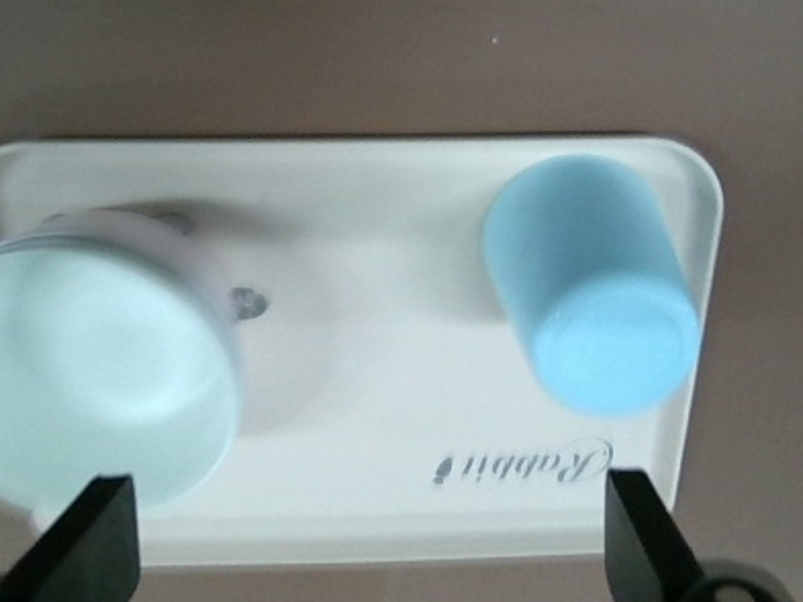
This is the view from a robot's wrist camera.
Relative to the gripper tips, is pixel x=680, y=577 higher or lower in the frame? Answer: lower
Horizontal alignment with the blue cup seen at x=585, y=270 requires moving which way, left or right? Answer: right
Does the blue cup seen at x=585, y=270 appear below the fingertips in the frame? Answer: no
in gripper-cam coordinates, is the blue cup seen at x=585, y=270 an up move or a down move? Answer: up
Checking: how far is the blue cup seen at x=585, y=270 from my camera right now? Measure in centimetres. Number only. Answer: 25.3
